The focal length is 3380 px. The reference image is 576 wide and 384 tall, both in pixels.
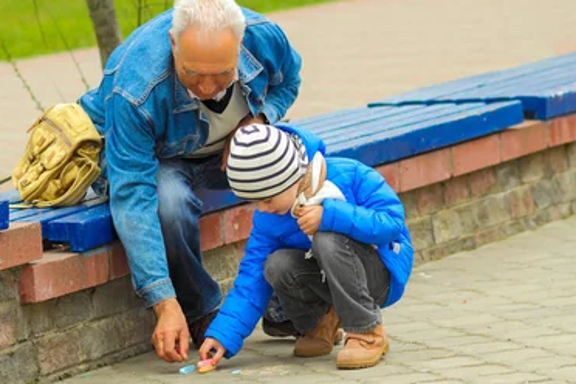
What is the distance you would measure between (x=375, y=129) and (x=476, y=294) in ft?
3.69

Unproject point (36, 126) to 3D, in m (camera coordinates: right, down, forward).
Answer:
(-0.84, -0.22, 11.30)

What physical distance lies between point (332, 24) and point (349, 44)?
3126 mm

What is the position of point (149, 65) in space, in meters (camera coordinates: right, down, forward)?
(-0.43, -0.39, 10.45)

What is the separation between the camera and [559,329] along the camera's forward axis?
11.1m

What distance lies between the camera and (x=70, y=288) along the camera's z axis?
34.0 feet

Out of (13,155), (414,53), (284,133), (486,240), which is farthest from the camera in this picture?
(414,53)

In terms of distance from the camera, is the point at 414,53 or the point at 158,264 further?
the point at 414,53

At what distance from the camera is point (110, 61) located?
1096 centimetres

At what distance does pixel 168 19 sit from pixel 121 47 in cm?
20

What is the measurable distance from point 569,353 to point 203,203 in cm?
147

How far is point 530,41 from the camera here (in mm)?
25347

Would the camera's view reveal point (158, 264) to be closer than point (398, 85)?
Yes

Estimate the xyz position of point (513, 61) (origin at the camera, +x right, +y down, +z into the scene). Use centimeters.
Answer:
(155, -90, 2331)

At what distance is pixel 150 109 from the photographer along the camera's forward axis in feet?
34.2

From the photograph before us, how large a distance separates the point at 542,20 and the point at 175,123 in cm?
1725

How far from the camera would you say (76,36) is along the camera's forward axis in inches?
1180

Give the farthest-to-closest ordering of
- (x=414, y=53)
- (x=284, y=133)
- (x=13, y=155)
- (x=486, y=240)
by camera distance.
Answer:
1. (x=414, y=53)
2. (x=13, y=155)
3. (x=486, y=240)
4. (x=284, y=133)

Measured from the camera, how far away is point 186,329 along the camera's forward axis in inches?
406

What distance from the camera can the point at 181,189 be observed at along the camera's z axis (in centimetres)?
1073

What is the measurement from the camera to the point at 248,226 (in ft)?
38.5

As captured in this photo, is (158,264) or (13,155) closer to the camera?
(158,264)

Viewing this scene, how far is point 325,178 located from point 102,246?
0.83 meters
